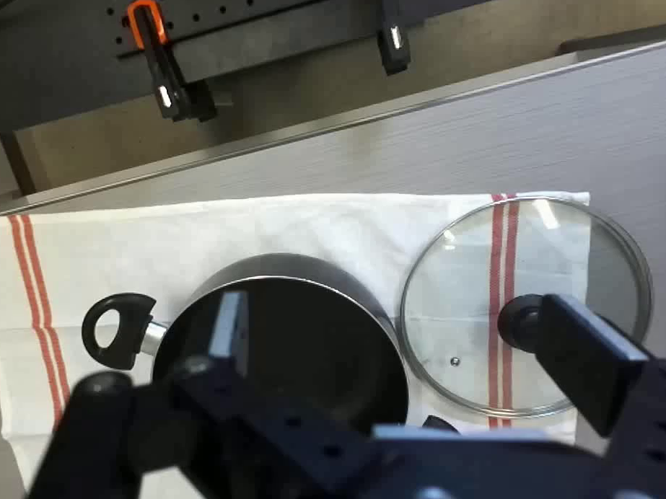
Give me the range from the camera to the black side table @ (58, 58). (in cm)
50.7 cm.
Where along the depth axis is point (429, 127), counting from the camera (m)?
0.527 m.
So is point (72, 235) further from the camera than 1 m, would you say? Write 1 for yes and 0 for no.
0
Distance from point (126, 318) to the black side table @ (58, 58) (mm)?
267 mm.
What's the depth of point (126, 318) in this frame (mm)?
481 mm.
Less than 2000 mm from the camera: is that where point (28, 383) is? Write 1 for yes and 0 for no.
1
